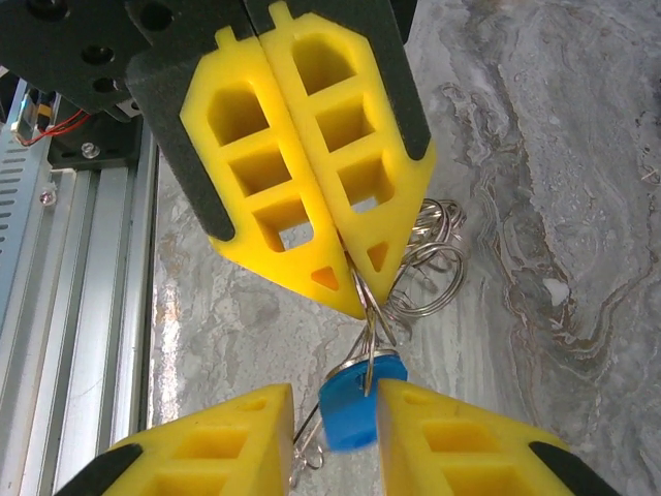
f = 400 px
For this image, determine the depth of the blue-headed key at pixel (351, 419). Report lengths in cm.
That's 10.1 cm.

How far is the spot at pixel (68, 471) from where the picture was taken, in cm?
I'd say 23.1 cm.

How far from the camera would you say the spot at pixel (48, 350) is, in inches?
10.3 in, roughly.

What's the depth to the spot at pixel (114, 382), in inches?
The camera is 10.1 in from the spot at pixel (114, 382).

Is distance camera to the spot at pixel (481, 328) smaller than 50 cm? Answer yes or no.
Yes

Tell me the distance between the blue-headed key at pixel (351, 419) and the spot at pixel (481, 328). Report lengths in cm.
Roughly 20.7 cm in a straight line.

